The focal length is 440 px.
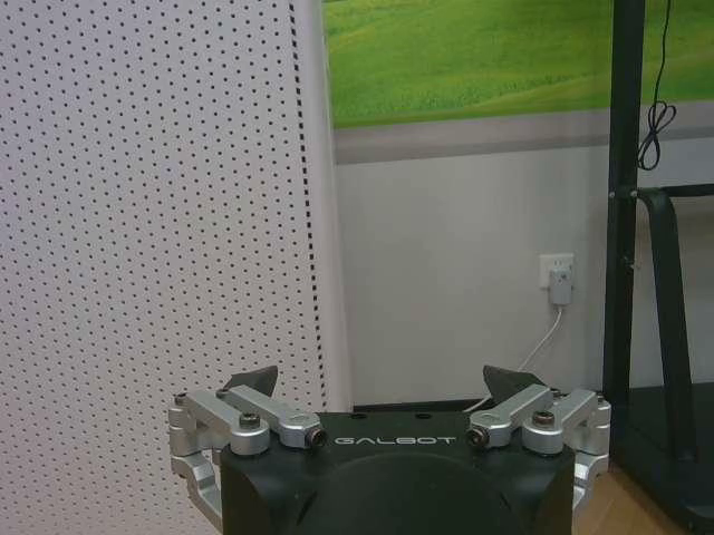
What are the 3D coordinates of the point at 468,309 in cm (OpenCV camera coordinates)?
(28.0, 8.8, 112.2)

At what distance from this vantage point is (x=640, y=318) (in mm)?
1118

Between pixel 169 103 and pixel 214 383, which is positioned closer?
pixel 169 103

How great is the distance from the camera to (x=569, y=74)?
1017mm

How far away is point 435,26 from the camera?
3.296 ft

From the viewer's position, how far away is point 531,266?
1099 mm

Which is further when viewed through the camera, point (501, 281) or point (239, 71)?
point (501, 281)

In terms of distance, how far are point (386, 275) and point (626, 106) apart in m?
0.64

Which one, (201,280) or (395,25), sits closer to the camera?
(201,280)

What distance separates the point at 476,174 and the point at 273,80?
654 mm

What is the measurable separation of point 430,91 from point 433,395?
0.76m

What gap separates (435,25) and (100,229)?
0.85 metres

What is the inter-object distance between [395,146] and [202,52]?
59.4 cm

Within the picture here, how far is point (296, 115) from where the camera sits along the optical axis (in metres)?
0.55

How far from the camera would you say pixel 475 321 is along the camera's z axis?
112.8 centimetres

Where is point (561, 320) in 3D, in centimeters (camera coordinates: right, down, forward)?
(52.0, 11.7, 112.0)

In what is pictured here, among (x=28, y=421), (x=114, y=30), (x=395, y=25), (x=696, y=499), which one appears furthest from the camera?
(x=395, y=25)

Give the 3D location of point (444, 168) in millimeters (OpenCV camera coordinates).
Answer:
(208, -257, 1062)

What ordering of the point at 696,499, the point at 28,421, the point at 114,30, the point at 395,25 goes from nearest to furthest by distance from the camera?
the point at 114,30
the point at 28,421
the point at 696,499
the point at 395,25

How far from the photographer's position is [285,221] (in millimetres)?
567

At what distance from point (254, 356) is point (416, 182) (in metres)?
0.64

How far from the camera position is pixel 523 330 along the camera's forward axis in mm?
1128

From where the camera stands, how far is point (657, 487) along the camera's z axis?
76.4cm
